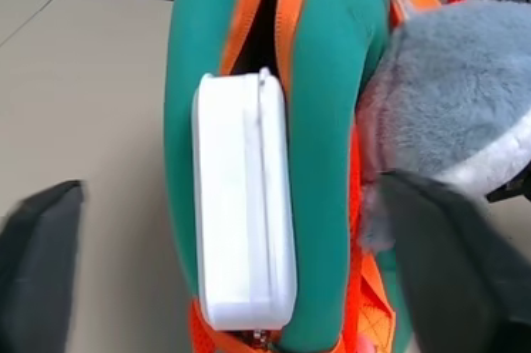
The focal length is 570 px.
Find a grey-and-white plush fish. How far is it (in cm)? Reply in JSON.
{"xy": [467, 93], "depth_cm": 19.1}
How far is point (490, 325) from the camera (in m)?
0.078
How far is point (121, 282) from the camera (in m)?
0.386
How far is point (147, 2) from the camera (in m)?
0.767
